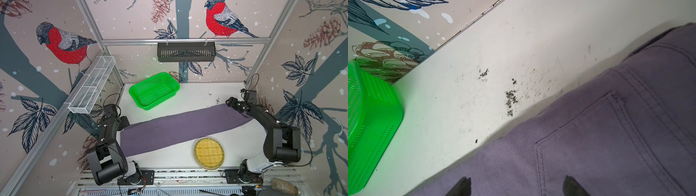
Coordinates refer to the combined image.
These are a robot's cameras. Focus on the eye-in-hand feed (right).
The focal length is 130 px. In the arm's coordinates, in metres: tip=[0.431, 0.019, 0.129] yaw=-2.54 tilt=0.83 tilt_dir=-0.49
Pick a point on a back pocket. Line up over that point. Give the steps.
Back pocket: pixel (603, 145)
Going straight down, the gripper lands at: (547, 164)
Error right in the picture ≈ 0.068 m
Error up in the picture ≈ 0.023 m
Picture right, in the arm's axes = (cos(yaw), sin(yaw)) = (cos(-2.54), sin(-2.54)) = (-0.824, -0.566)
Picture up, in the arm's axes = (-sin(yaw), cos(yaw)) = (0.566, -0.824)
Move = error right × picture right + error up × picture up = 0.068 × (-0.824, -0.566) + 0.023 × (0.566, -0.824) = (-0.043, -0.057) m
New position = tip + move = (0.431, 0.019) + (-0.043, -0.057) = (0.388, -0.038) m
Length of the move = √((-0.043)² + (-0.057)²) = 0.071 m
Lined up to begin with (within 0.02 m)? 0.071 ≥ 0.02, so no
